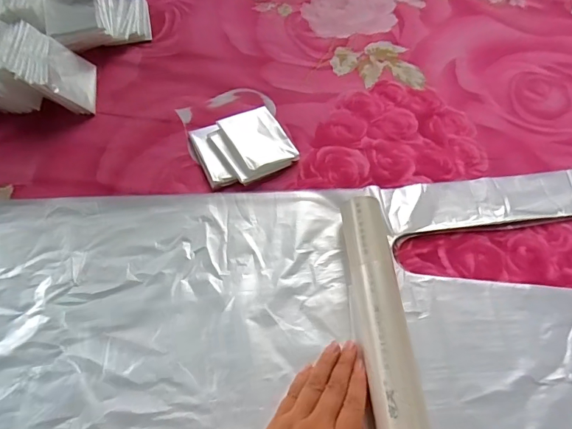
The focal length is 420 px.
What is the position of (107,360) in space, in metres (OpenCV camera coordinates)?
(-0.150, 0.123, 0.352)

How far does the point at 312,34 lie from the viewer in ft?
1.925

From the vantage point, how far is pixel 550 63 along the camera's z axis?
1.869 feet

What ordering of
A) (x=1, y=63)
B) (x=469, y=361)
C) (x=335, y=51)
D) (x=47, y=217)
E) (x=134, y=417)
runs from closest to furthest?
(x=134, y=417)
(x=469, y=361)
(x=47, y=217)
(x=1, y=63)
(x=335, y=51)

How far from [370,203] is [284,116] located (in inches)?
6.65

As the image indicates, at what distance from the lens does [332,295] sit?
15.35 inches

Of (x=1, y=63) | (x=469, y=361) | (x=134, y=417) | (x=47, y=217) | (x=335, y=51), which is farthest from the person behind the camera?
(x=335, y=51)

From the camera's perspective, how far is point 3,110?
19.09 inches

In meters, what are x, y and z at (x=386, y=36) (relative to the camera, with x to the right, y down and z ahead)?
(0.140, -0.248, 0.591)

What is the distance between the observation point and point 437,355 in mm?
370

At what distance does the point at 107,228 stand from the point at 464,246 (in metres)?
0.355

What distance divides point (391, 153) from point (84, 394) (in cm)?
38.3

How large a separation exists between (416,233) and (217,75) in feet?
1.032

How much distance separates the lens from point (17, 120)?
1.588ft

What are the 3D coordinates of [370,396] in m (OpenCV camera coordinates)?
(0.066, 0.143, 0.332)

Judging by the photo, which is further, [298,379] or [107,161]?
[107,161]

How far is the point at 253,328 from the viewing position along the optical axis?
14.60 inches

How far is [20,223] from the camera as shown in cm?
41.1

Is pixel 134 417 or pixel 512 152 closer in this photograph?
pixel 134 417

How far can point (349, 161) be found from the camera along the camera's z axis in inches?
18.58

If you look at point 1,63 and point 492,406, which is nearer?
point 492,406

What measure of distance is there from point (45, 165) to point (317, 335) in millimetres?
343

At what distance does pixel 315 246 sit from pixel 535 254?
21.8cm
